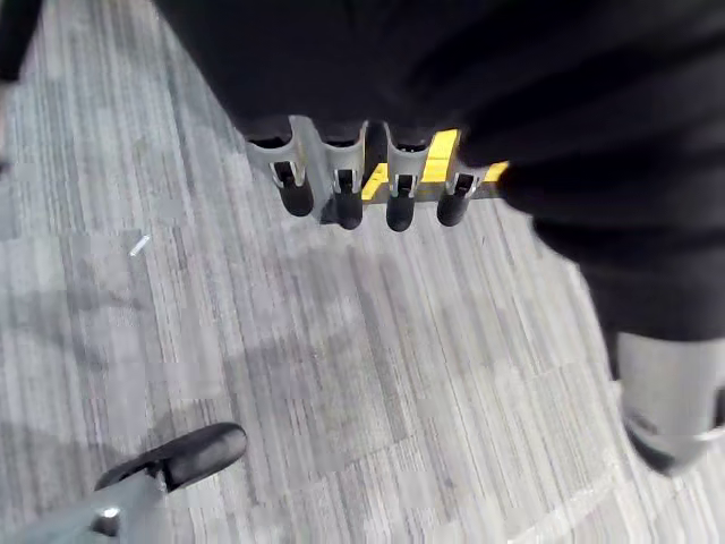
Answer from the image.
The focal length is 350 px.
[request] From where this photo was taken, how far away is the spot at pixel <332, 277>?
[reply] 0.649 meters
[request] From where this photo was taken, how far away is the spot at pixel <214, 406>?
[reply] 0.525 meters
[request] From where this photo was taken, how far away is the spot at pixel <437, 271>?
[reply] 0.761 meters
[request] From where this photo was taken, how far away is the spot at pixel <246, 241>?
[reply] 0.595 meters
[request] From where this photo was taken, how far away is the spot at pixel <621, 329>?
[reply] 0.083 meters
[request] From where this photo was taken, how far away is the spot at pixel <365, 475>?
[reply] 0.593 meters
